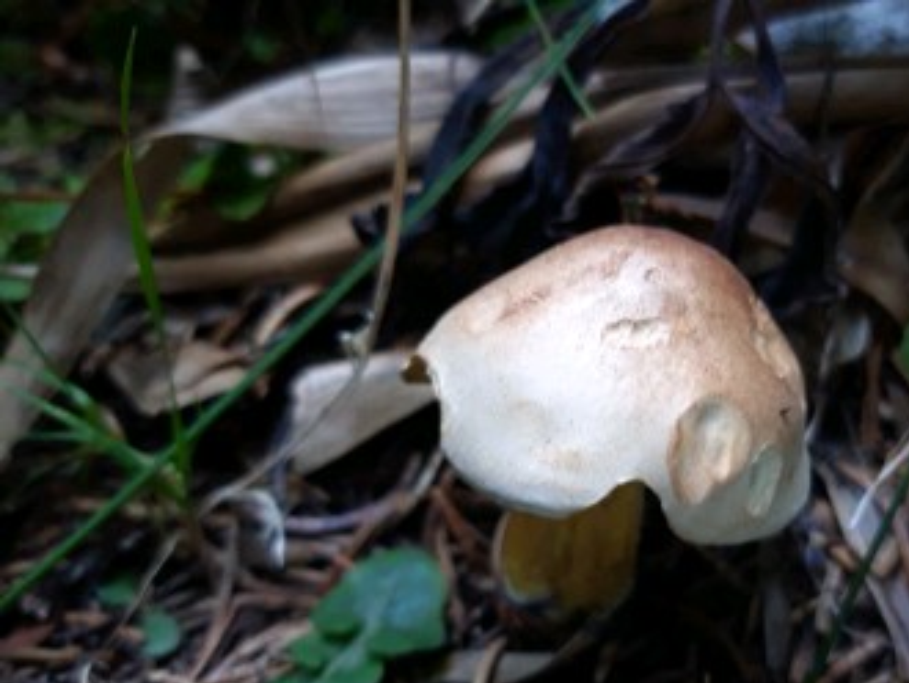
(1) Out of the mushroom stem located at (571,554) and the mushroom, which one is the farther away?
Solution: mushroom stem
(2) Determine whether the dry grass blade located at (331,103) is wider than 1 cm. Reply YES or NO.
Solution: YES
(3) the mushroom how wide
I need it in centimetres. Leave out the unit.
Solution: 6.8
(4) I'm about to grab the mushroom stem located at (571,554). How wide is it? I need it in centimetres. Leave out the unit.
Solution: 2.0
(5) How much does the green plant stem located at (147,254) measure along its longest side? I need it in centimetres. Leave out the unit.
Solution: 9.0
(6) Estimate the distance that separates the dry grass blade located at (331,103) and the green plant stem located at (147,254). I need it in centimetres. Leave out the unit.
Solution: 8.0
(7) Determine whether the green plant stem located at (147,254) or the dry grass blade located at (331,103) is closer to the camera.
Solution: green plant stem
